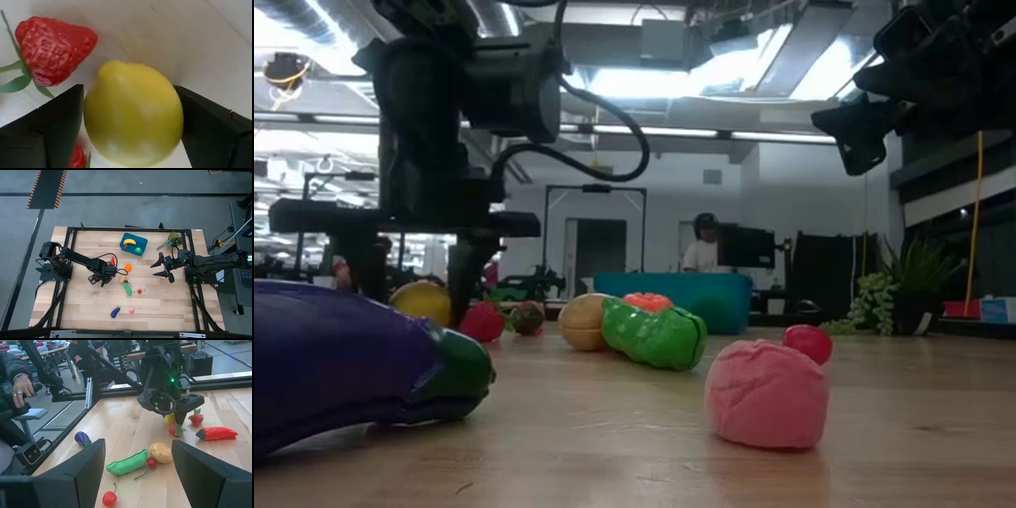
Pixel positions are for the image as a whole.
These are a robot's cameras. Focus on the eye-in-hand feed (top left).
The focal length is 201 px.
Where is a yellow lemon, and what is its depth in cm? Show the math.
Pixel: (134, 112)
Edges: (83, 108), (183, 122)
Apparent span = sqrt((183 - 83)**2 + (122 - 108)**2) = 101 px
True span ~ 4.2 cm
Distance = focal length * true span / apparent span = 201 * 4.2 / 101 = 8.4 cm
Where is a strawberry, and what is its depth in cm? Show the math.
Pixel: (54, 48)
Edges: (24, 60), (89, 28)
Apparent span = sqrt((89 - 24)**2 + (60 - 28)**2) = 72 px
True span ~ 3.1 cm
Distance = focal length * true span / apparent span = 201 * 3.1 / 72 = 8.7 cm
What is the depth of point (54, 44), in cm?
8.2
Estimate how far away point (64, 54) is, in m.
0.083
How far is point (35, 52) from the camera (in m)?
0.081
